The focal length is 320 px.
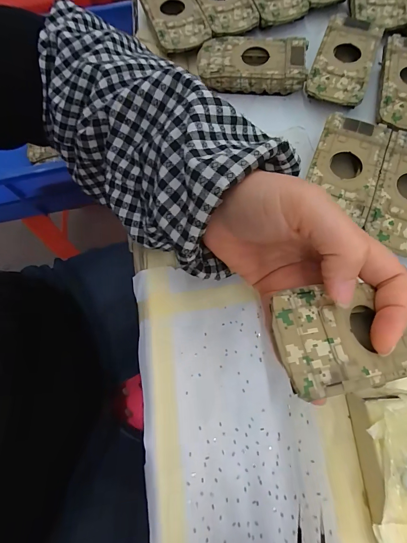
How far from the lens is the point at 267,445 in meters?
0.202

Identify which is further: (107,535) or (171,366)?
(107,535)

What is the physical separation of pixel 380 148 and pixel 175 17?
227 mm

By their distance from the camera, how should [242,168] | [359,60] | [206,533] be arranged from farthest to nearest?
1. [359,60]
2. [206,533]
3. [242,168]

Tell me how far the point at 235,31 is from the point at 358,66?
4.75 inches

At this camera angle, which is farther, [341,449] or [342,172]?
[342,172]

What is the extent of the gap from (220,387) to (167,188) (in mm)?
132

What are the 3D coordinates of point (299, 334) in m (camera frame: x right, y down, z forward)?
(0.044, 0.028, 0.144)

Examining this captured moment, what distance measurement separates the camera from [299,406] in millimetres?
205

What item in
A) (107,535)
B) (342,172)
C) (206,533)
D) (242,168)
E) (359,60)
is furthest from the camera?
(107,535)

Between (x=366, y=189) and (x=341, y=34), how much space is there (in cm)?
16.1

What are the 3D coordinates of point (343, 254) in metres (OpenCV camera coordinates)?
(0.061, -0.008, 0.131)

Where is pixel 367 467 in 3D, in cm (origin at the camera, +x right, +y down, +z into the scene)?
(9.9, 11.6, 19.1)

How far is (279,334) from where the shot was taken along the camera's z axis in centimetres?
14.3

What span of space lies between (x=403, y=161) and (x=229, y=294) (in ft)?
0.540

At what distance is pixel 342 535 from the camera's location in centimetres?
18.5

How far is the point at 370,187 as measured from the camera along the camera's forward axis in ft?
0.717

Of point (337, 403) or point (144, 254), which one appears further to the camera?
point (144, 254)

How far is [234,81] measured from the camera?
265 mm

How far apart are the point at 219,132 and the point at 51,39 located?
16.6 centimetres

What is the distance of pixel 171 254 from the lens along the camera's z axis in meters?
0.239

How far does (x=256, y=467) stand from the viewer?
199 millimetres

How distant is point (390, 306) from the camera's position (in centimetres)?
15.0
